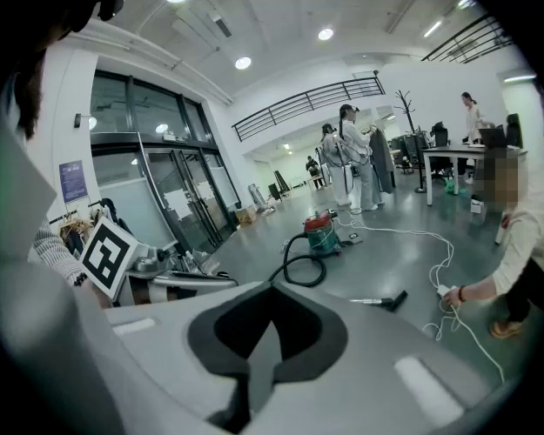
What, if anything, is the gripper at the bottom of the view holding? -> The gripper doesn't appear to be holding anything.
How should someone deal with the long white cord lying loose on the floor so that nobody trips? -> Unplug it and coil it up
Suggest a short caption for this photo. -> People at work in a bright, high-ceilinged room
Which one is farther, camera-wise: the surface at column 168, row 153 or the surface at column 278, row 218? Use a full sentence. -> Of the pair the surface at column 168, row 153 and the surface at column 278, row 218, the one farther out is the surface at column 278, row 218.
